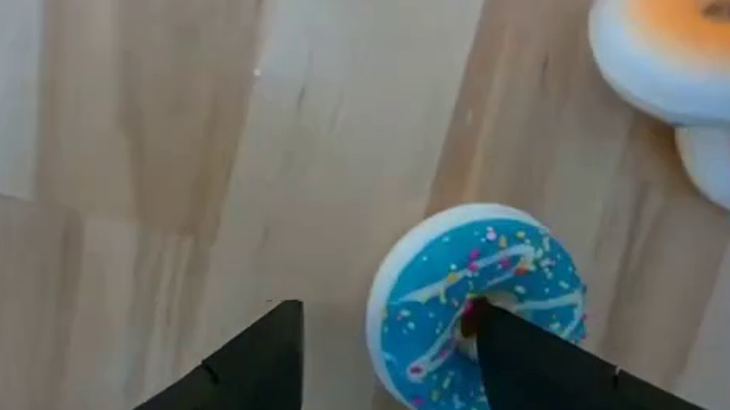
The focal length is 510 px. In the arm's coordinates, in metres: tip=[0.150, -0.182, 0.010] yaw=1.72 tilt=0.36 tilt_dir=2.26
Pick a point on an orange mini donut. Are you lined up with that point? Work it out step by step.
Orange mini donut: pixel (726, 21)
Spot straight below the gripper: (399, 327)
Offset right in the image: about 0.061 m
Offset up in the image: about 0.063 m
Image right, in the arm's axes = (cos(yaw), sin(yaw)) = (cos(1.72), sin(1.72)) = (-0.149, 0.989)
Image up, in the arm's axes = (-sin(yaw), cos(yaw)) = (-0.989, -0.149)
Move = offset right * image right + offset up * image up = 0.061 * (-0.149, 0.989) + 0.063 * (-0.989, -0.149) = (-0.071, 0.051) m
Target = tip + move = (0.150, -0.182) + (-0.071, 0.051) = (0.079, -0.131) m
Distance to move = sqrt((-0.071)^2 + 0.051^2) = 0.087 m
Lined up (within 0.02 m)? 0.087 >= 0.02, so no
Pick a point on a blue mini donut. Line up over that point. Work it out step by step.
Blue mini donut: pixel (497, 289)
Spot straight below the gripper: (399, 327)
Offset right in the image: about 0.020 m
Offset up in the image: about 0.008 m
Image right, in the arm's axes = (cos(yaw), sin(yaw)) = (cos(1.72), sin(1.72)) = (-0.149, 0.989)
Image up, in the arm's axes = (-sin(yaw), cos(yaw)) = (-0.989, -0.149)
Move = offset right * image right + offset up * image up = 0.020 * (-0.149, 0.989) + 0.008 * (-0.989, -0.149) = (-0.011, 0.019) m
Target = tip + move = (0.150, -0.182) + (-0.011, 0.019) = (0.139, -0.163) m
Distance to move = sqrt((-0.011)^2 + 0.019^2) = 0.022 m
Already lined up (within 0.02 m)? 0.022 >= 0.02, so no
